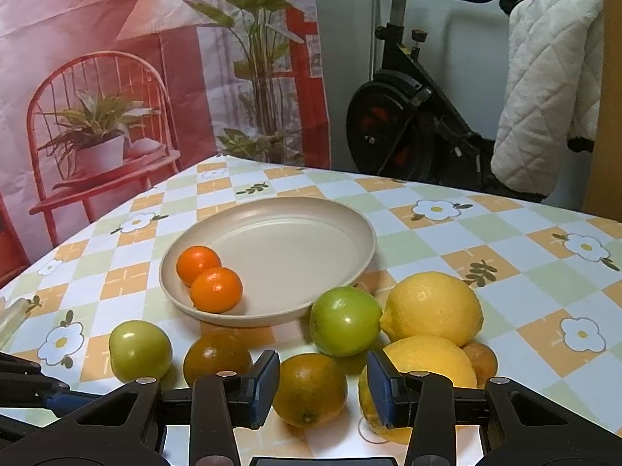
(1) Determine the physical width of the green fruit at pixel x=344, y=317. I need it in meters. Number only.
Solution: 0.044
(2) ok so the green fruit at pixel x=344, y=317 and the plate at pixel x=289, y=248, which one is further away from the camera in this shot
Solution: plate
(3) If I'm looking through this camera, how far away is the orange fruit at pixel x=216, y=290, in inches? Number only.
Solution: 10.7
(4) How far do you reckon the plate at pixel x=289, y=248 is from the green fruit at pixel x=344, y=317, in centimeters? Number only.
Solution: 14.8
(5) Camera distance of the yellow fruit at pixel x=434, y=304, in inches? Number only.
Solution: 8.2
